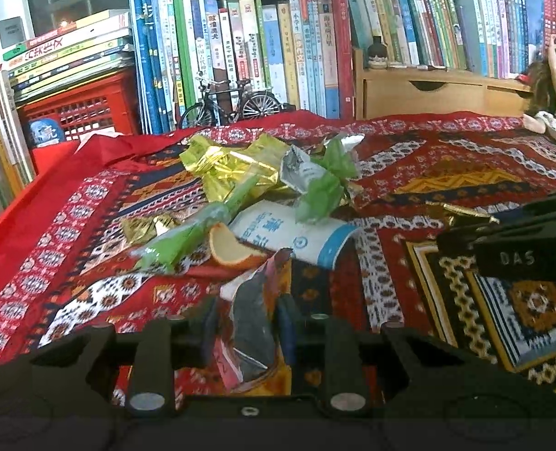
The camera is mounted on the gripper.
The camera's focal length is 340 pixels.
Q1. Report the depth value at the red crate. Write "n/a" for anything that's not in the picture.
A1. approx. 472 mm

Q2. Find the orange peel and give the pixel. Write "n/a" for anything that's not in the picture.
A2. [229, 247]

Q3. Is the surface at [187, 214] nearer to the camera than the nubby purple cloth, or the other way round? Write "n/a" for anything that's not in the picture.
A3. n/a

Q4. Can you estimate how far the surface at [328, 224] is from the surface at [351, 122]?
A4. approx. 304 mm

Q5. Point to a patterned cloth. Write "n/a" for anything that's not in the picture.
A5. [527, 169]

